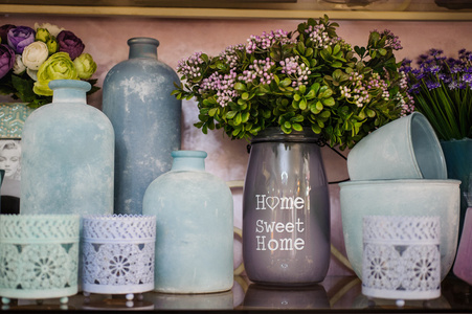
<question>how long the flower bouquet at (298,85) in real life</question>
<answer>At its longest, the flower bouquet at (298,85) measures roughly 30.4cm.</answer>
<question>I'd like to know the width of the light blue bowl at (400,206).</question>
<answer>For the light blue bowl at (400,206), the width is 14.6cm.</answer>
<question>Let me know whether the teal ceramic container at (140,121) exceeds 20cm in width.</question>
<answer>Nope</answer>
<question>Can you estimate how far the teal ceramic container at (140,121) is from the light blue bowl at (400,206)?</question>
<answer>The distance of the light blue bowl at (400,206) from the teal ceramic container at (140,121) is about 37.1cm.</answer>
